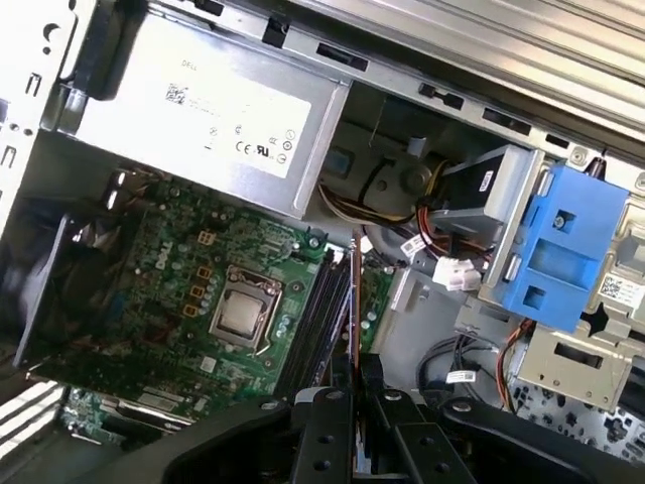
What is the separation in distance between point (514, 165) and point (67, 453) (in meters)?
0.415

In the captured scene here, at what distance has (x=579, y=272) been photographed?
8.55 inches

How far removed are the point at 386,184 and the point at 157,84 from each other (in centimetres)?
21.8

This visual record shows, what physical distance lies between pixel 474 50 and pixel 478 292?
0.126 m

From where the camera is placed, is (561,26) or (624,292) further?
(624,292)

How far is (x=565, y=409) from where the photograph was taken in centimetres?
31.1

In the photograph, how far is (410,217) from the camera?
0.349 m

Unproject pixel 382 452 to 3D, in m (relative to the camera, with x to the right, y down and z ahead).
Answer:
(0.016, 0.054, 0.104)

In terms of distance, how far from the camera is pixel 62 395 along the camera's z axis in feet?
1.181

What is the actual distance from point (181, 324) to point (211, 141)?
0.208 metres

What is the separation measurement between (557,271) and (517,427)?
5.86 inches

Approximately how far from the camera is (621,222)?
0.716 feet

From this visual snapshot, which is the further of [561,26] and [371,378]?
[561,26]

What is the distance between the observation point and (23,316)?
0.717 ft

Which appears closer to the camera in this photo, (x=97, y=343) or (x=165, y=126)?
(x=165, y=126)

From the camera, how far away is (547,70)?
196 mm

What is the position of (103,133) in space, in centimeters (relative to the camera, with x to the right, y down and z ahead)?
(-11.7, -6.0, 21.1)

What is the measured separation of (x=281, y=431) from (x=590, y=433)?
0.926 feet

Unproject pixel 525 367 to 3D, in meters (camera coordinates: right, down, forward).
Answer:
(0.113, 0.068, 0.221)

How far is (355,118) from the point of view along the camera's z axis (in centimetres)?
35.3

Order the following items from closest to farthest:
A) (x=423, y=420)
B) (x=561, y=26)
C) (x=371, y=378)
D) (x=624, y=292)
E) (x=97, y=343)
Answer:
1. (x=423, y=420)
2. (x=371, y=378)
3. (x=561, y=26)
4. (x=624, y=292)
5. (x=97, y=343)

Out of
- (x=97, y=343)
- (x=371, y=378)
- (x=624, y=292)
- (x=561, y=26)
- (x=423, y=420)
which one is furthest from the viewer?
(x=97, y=343)

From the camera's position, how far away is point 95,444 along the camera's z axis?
36.2 centimetres
